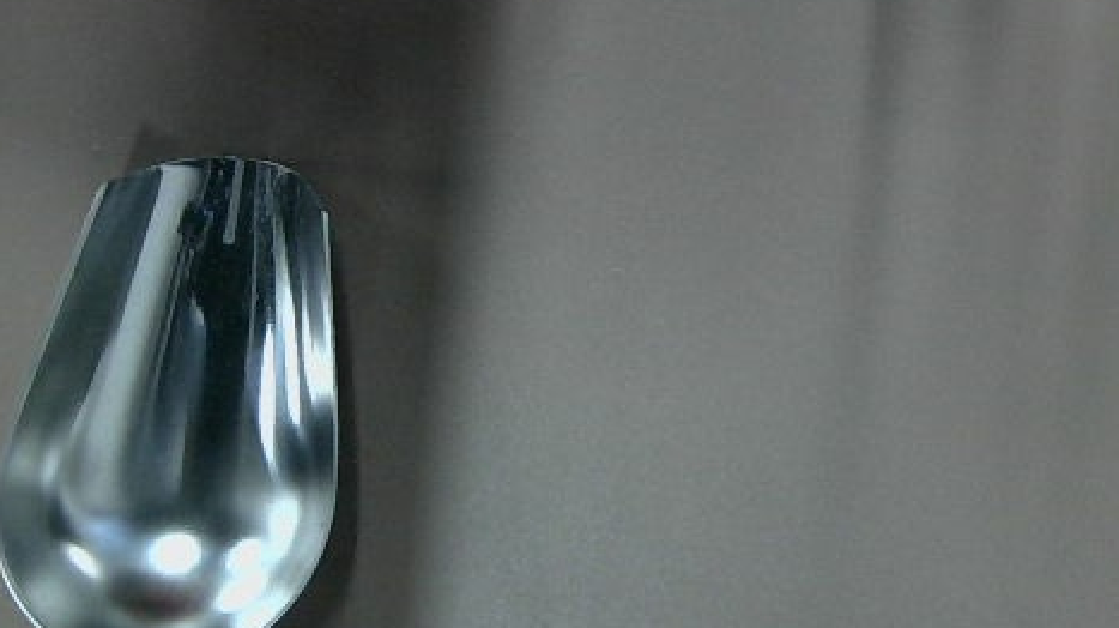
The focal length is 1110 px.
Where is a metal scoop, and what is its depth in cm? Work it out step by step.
Pixel: (166, 471)
Opposite edges: (23, 406), (332, 516)
Size in pixels = sqrt((332 - 23)**2 + (516 - 406)**2) = 328 px
Real size ~ 9.5 cm
Depth = focal length * real size / size in pixels = 1110 * 9.5 / 328 = 32.1 cm
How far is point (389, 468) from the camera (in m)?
0.356
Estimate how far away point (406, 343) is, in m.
0.356
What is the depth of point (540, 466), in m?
0.356
